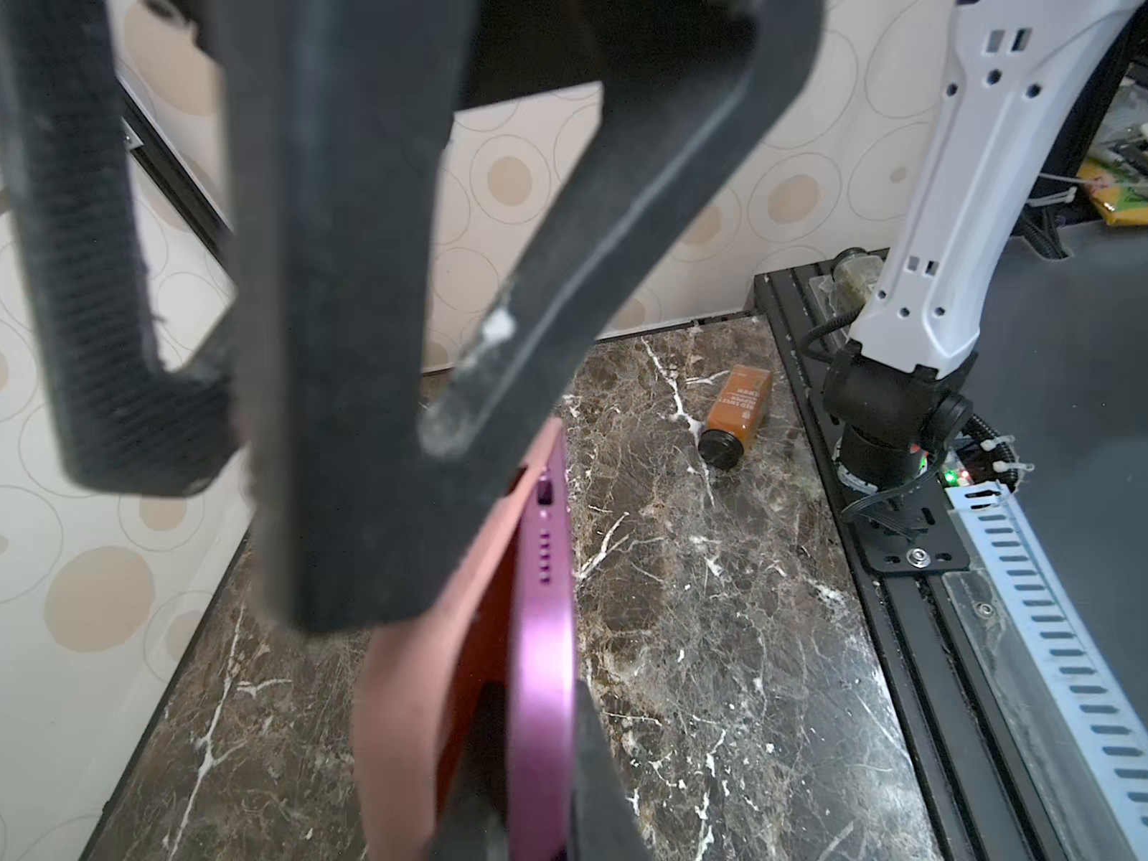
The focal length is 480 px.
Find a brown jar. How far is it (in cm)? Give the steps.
Location: (736, 414)
Edges: (715, 466), (754, 368)
Apparent size = √((754 − 715)² + (466 − 368)²) = 105 px
Actual size ≈ 10.9 cm
Depth = focal length × actual size ÷ apparent size = 480 × 10.9 ÷ 105 = 49.8 cm
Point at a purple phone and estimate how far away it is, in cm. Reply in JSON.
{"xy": [540, 722], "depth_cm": 5.4}
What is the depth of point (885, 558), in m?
0.395
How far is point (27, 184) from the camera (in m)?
0.049
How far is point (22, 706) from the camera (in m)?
0.464
